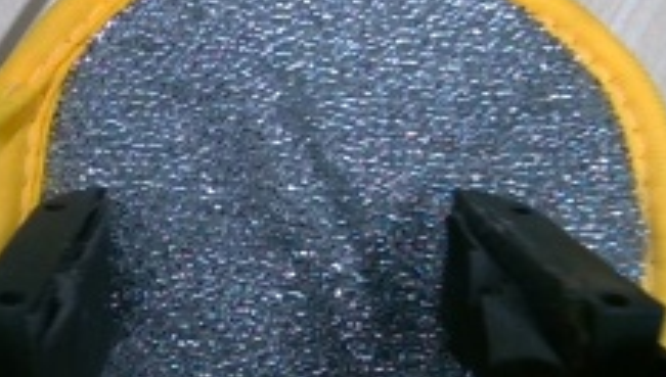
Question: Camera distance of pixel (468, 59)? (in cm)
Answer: 10.4 centimetres

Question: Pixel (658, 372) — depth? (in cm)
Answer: 7.2 centimetres

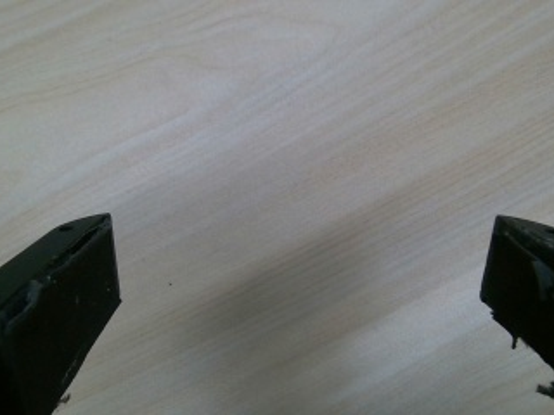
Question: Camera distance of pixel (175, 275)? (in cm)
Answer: 14.0 centimetres

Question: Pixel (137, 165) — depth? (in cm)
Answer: 14.7 centimetres

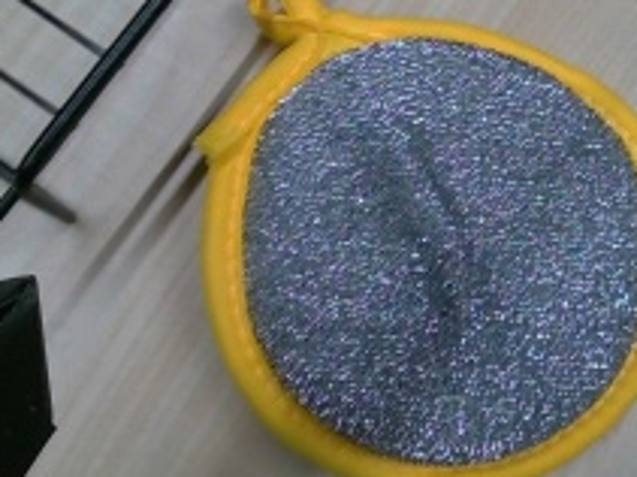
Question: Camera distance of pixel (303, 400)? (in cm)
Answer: 15.8 centimetres

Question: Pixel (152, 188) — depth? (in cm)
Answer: 18.3 centimetres

